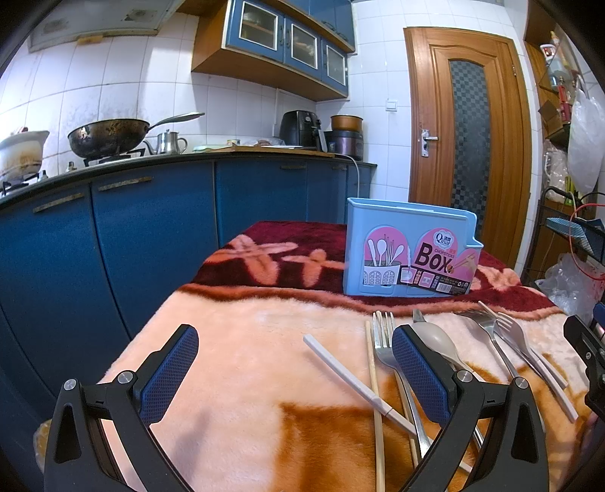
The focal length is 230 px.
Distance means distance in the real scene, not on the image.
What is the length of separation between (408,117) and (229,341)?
5.520 feet

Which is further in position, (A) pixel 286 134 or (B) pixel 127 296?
(A) pixel 286 134

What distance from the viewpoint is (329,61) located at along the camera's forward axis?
1156 mm

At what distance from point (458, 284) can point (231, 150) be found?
2.183 feet

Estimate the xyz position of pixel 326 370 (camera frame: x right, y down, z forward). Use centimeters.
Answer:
(2.2, 8.5, 16.3)

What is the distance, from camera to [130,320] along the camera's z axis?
53.8 centimetres

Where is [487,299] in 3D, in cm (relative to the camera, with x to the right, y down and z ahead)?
(26.1, 5.5, 23.8)

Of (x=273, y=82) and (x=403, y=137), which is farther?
(x=403, y=137)

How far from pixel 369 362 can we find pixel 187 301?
199 millimetres

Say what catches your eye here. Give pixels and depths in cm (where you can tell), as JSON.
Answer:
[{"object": "blanket-covered table", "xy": [246, 341], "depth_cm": 19.1}, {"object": "wooden chopstick", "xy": [374, 397], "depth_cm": 12.7}, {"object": "wok", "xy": [110, 136]}, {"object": "beige spoon", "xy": [435, 339], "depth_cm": 17.1}]

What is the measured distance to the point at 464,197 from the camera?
1.154 meters

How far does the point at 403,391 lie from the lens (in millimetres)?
137

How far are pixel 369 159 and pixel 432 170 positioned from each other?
493 millimetres

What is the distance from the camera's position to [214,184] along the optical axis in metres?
0.670

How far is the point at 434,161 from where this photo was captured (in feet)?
3.871

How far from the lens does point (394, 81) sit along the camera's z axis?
1.181 meters

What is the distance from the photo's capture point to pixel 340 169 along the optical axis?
47.32 inches

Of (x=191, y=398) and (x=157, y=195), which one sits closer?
(x=191, y=398)
